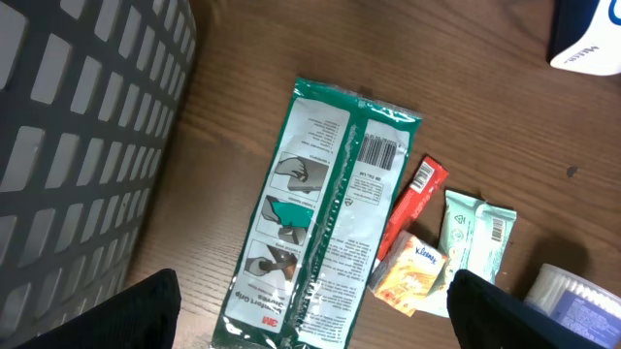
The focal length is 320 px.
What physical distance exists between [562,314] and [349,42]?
1.138 ft

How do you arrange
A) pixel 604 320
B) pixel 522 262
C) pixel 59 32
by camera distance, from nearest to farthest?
pixel 59 32 → pixel 604 320 → pixel 522 262

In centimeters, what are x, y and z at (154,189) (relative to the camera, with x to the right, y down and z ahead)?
(-16.6, 1.5, 32.8)

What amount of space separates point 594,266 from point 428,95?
0.283 metres

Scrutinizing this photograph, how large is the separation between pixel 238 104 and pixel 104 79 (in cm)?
18.4

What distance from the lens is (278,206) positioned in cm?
32.0

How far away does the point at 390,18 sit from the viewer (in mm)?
351

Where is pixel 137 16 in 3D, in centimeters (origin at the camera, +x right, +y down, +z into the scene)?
(-9.5, -8.6, 16.9)

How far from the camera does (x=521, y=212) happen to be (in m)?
0.361

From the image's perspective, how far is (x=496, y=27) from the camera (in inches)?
14.21

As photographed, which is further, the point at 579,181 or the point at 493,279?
the point at 579,181

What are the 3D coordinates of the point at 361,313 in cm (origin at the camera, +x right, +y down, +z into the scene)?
(5.3, 15.2, 34.5)

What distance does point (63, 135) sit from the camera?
0.137m

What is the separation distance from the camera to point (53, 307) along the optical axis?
0.174 m

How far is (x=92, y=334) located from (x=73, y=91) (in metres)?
0.117

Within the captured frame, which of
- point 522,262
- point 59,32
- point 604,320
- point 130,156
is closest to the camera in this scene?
point 59,32

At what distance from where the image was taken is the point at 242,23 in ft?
1.105

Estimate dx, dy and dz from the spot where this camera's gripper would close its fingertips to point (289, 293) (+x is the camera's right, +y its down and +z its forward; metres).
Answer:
(-0.023, 0.086, 0.223)

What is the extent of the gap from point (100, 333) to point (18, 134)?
0.093 metres

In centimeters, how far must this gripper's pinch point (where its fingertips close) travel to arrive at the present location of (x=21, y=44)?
12.2

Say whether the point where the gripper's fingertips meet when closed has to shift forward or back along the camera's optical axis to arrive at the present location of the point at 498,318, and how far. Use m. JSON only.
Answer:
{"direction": "back", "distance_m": 0.026}

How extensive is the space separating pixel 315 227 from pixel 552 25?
1.193 ft

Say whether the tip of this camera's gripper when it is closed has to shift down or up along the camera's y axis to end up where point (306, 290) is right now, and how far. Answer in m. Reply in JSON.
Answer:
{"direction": "down", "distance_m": 0.083}

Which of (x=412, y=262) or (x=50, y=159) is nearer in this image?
(x=50, y=159)

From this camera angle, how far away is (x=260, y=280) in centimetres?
31.9

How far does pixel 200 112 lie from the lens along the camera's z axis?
0.332 m

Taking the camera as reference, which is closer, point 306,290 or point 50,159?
point 50,159
